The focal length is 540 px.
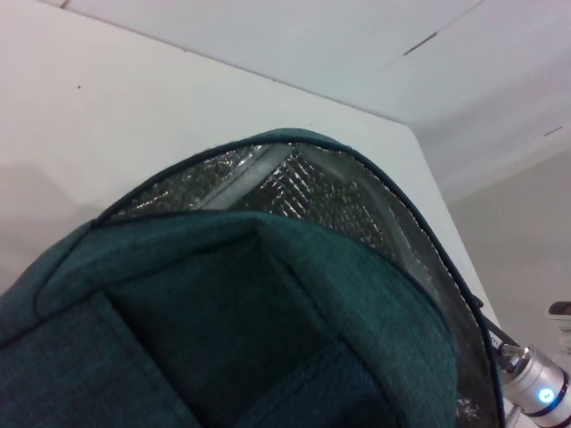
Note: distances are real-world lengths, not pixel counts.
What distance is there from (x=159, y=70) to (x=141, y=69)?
2.0 centimetres

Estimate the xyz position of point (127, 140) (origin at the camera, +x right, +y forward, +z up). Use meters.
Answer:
(-0.108, 0.387, 0.054)

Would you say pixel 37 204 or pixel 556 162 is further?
pixel 556 162

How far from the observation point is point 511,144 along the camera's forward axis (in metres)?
1.199

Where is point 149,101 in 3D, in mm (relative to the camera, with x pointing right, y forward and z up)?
(-101, 423, 90)

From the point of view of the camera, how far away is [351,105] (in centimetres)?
73.1

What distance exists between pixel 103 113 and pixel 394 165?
19.05 inches

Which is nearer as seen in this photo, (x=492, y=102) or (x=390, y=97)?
(x=390, y=97)

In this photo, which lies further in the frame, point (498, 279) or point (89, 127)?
point (498, 279)

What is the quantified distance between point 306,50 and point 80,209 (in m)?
0.318

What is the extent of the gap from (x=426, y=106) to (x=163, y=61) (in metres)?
0.482

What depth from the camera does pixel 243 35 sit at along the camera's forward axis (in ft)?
1.645

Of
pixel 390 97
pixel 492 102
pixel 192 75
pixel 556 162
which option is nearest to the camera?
pixel 192 75

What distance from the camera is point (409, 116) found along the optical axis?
836 millimetres

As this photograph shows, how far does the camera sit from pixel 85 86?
379mm

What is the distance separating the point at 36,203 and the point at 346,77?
428 millimetres

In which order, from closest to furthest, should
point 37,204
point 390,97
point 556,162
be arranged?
point 37,204, point 390,97, point 556,162

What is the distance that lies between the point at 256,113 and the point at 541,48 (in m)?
0.450

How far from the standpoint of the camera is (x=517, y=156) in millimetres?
1318

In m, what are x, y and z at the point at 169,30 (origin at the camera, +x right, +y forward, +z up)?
(-0.093, 0.463, 0.158)

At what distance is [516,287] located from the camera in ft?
5.079

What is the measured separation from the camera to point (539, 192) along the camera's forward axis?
1490 millimetres

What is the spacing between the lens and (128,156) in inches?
15.00
